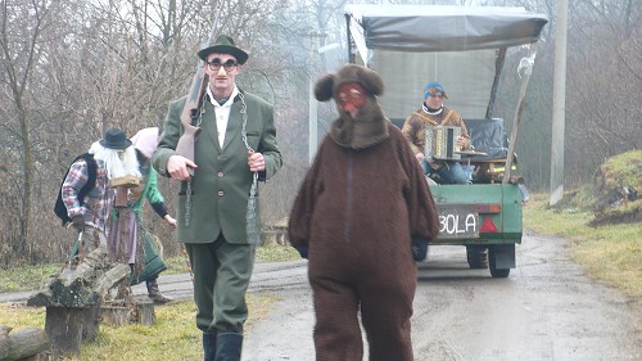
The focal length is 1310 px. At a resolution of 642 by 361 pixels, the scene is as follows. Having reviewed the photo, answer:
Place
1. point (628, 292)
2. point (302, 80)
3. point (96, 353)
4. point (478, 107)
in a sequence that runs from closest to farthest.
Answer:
point (96, 353) → point (628, 292) → point (478, 107) → point (302, 80)

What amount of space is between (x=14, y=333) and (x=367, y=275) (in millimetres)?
1963

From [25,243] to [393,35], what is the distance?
21.6 ft

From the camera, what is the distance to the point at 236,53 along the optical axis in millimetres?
7131

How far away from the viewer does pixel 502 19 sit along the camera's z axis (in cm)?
1465

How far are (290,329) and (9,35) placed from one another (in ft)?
36.5

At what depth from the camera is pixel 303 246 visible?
22.4ft

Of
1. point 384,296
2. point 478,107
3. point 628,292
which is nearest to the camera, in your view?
point 384,296

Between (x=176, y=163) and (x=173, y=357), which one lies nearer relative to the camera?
(x=176, y=163)

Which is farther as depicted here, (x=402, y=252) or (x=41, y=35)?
(x=41, y=35)

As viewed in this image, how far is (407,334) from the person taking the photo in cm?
680

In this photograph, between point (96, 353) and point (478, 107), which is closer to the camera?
point (96, 353)

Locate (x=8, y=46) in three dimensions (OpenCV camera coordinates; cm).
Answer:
(-461, -197, 1928)

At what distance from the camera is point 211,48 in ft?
23.2

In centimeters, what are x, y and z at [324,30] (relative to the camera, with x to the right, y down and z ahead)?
(17, -788, 6886)

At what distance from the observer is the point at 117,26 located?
20974 mm

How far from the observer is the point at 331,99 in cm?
690

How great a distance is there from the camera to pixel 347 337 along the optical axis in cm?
658

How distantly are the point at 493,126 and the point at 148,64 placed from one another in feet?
19.6

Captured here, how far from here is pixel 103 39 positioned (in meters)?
19.8

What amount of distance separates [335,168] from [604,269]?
9212 millimetres

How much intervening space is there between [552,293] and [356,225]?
6.46 metres

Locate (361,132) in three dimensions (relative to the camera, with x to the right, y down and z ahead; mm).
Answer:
(205, -240, 6641)
